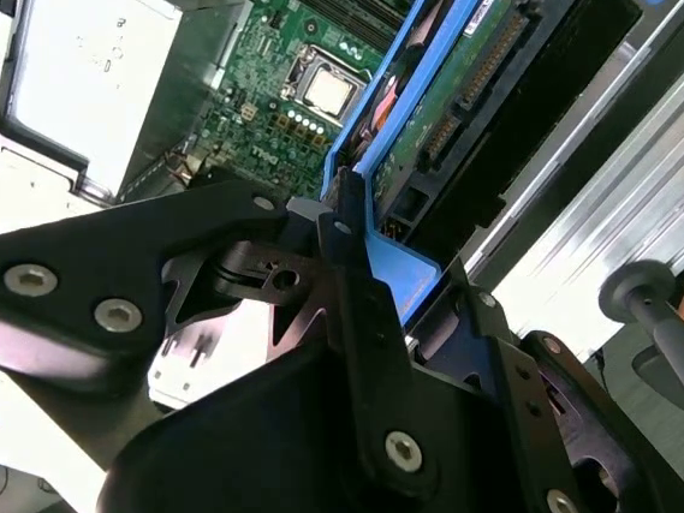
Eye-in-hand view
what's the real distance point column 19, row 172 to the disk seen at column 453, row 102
They're about 12.0 in apart.
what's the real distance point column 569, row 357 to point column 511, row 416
They're about 1.7 in apart.
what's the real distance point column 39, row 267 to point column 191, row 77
They're about 13.0 in apart.
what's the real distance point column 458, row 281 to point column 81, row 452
They're about 3.9 in apart.
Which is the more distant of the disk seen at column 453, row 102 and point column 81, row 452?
The farther one is the disk seen at column 453, row 102.
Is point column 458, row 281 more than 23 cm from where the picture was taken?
No
